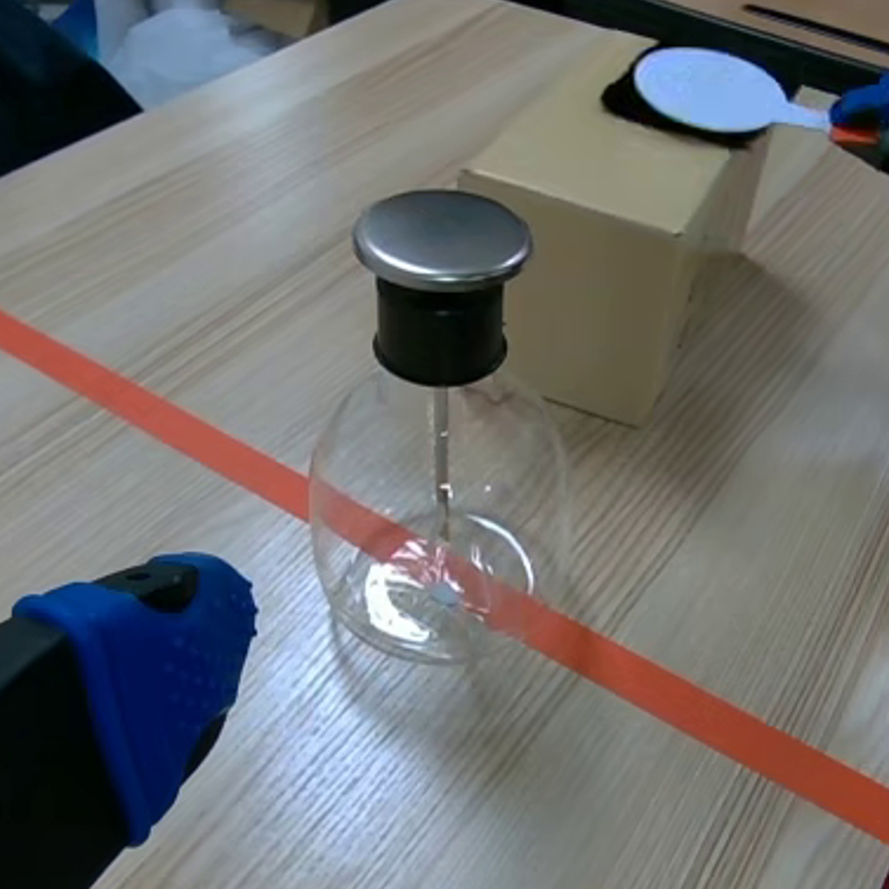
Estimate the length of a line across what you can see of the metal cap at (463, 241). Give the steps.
True size ≈ 4.7 cm
Edge pixels: (354, 241), (529, 241)
Size in the image = 529 − 354 = 175 px
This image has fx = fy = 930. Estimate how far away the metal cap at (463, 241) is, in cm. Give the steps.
Distance = focal length × true size / size in the image = 930 × 4.7 / 175 = 25.0 cm
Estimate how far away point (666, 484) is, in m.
0.412
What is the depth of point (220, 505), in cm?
38.9
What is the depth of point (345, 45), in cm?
68.9
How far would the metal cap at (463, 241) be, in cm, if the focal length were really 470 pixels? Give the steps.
Distance = focal length × true size / size in the image = 470 × 4.7 / 175 = 12.6 cm
